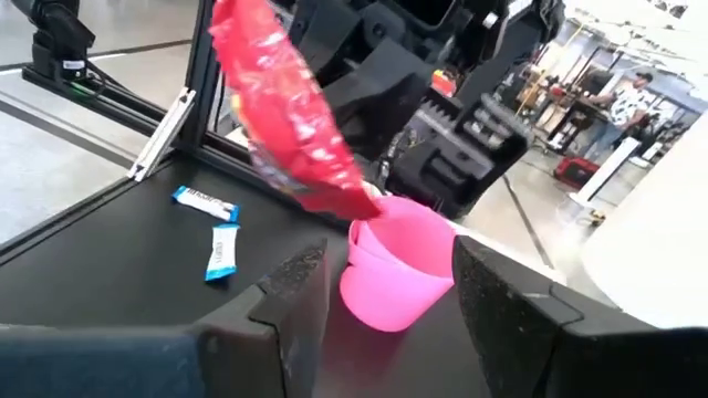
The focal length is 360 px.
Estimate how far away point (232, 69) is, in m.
0.10
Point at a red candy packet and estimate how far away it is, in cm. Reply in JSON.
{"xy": [301, 155], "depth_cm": 9.7}
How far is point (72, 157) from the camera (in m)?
1.62
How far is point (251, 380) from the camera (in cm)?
5.1
